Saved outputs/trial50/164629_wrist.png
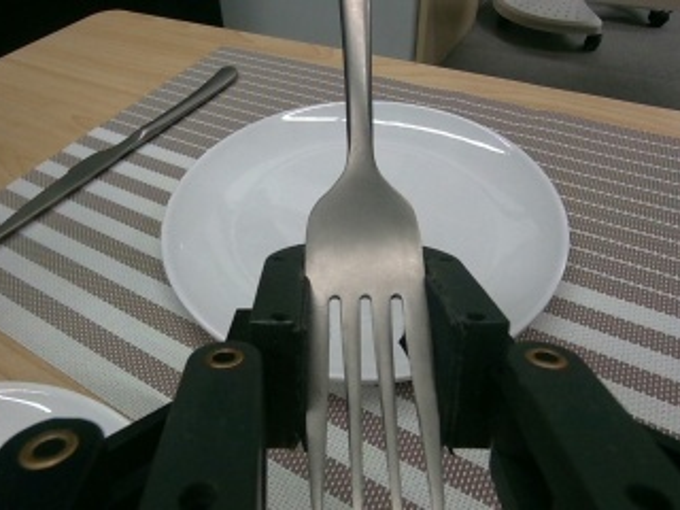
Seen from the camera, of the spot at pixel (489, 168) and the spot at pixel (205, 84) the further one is the spot at pixel (205, 84).
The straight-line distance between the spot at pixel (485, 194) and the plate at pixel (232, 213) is 0.14m.
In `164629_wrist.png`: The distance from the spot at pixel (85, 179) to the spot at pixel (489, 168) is 0.24m.
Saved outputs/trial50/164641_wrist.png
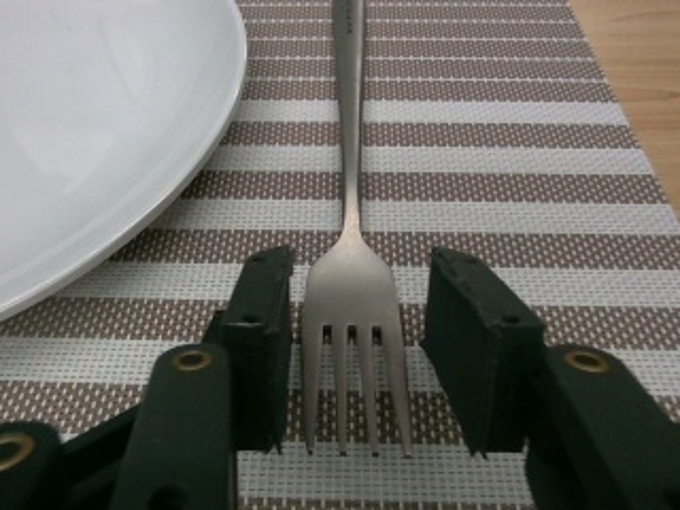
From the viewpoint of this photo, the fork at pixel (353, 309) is 0.10m away.
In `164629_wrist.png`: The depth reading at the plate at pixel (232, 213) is 0.26m.
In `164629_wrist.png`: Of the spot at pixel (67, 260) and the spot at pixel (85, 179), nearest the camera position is the spot at pixel (67, 260).
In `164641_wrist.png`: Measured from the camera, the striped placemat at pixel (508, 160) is 0.15m away.
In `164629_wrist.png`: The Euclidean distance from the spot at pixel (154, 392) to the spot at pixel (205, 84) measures 0.26m.
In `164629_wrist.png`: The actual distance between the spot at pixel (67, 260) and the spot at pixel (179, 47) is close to 0.27m.
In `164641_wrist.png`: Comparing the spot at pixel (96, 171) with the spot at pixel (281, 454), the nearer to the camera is the spot at pixel (281, 454).
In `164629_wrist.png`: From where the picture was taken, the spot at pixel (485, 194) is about 0.25m away.
